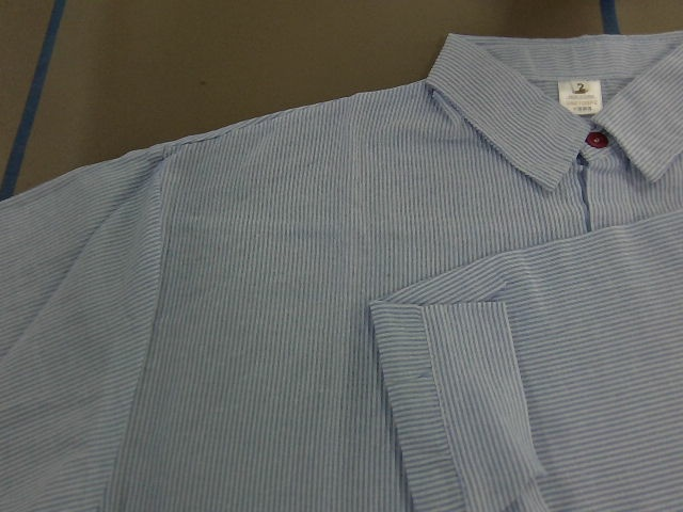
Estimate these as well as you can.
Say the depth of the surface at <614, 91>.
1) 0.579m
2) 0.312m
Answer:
2
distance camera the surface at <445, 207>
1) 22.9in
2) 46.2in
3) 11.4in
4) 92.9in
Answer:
3
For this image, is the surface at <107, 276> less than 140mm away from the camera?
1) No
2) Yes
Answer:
1
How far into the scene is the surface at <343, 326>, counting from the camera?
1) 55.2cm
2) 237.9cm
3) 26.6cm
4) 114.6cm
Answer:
3
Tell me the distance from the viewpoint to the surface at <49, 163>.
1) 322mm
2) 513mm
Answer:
1
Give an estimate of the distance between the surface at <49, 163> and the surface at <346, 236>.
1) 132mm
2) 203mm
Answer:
2
